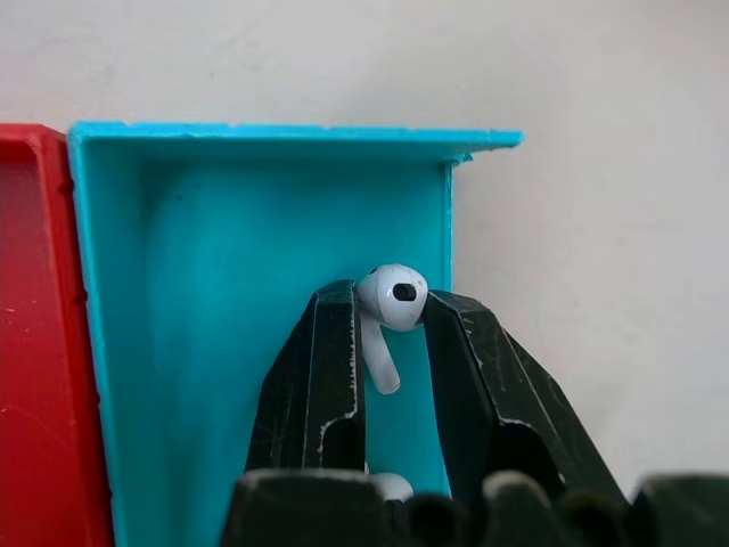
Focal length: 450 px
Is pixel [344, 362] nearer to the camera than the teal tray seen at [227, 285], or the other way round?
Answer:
Pixel [344, 362].
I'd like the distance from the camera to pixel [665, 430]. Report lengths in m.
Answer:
0.160 m.
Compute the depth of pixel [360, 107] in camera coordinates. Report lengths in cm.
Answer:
11.4 cm.
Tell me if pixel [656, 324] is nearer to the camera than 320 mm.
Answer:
Yes.
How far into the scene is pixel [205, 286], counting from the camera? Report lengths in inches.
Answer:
4.0 in.
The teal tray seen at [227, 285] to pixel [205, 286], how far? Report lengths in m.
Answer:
0.005 m.
